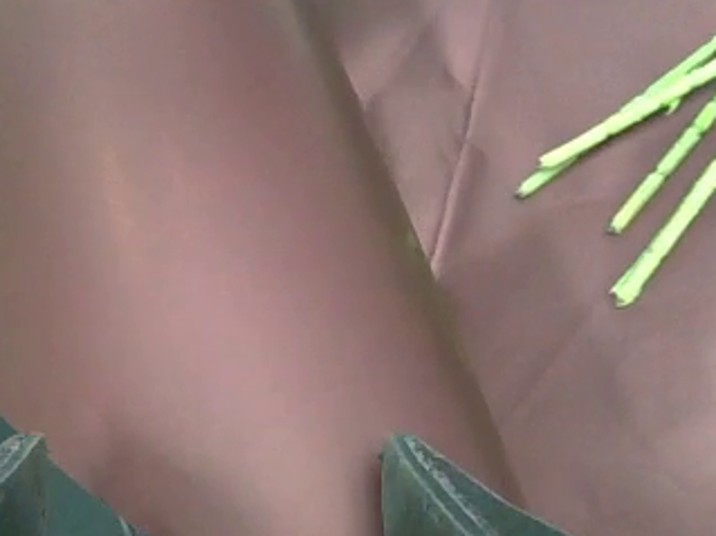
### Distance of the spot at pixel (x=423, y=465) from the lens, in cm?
Roughly 12.5 cm.

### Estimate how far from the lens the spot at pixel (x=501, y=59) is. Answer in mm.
Roughly 342 mm.

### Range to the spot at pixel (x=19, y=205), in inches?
Roughly 5.8 in.

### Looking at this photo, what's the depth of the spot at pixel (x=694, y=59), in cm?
Roughly 31.7 cm.

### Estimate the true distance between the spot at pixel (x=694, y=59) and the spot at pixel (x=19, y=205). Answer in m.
Roughly 0.245 m.

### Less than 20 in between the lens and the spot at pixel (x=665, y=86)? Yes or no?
Yes.

